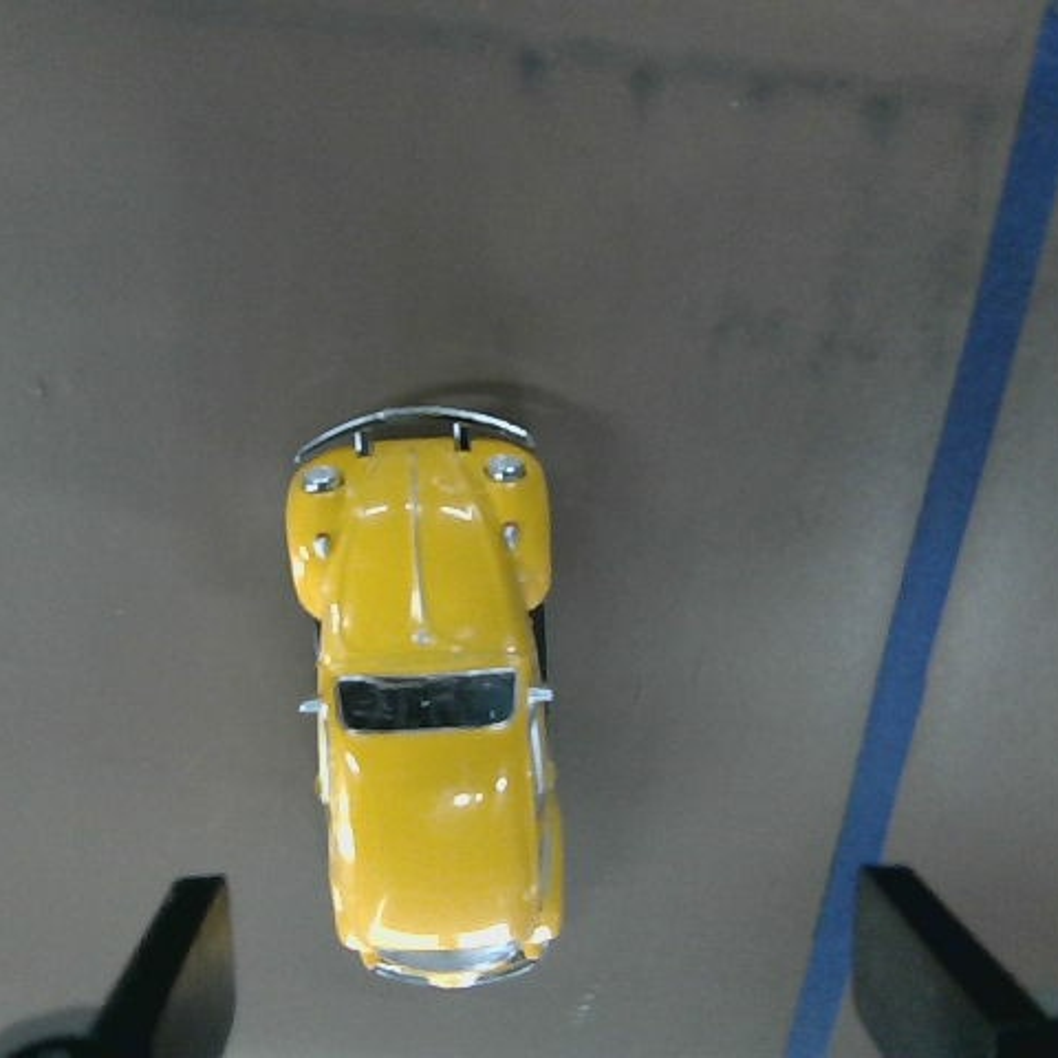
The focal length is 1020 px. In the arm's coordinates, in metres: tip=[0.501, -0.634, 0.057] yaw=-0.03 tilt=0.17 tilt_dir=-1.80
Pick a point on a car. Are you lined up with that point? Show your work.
Car: pixel (417, 505)
Going straight down, the gripper lands at: (531, 837)
Offset right in the picture ~ -0.020 m
Offset up in the picture ~ 0.057 m
Picture right, in the arm's axes = (cos(yaw), sin(yaw)) = (cos(-0.03), sin(-0.03)) = (1.000, -0.030)
Picture up, in the arm's axes = (-sin(yaw), cos(yaw)) = (0.030, 1.000)
Move = offset right * picture right + offset up * picture up = -0.020 * (1.000, -0.030) + 0.057 * (0.030, 1.000) = (-0.018, 0.058) m
Target = tip + move = (0.501, -0.634) + (-0.018, 0.058) = (0.483, -0.576) m
Length of the move = sqrt((-0.018)**2 + 0.058**2) = 0.061 m
Lined up (within 0.02 m)? 0.061 >= 0.02, so no
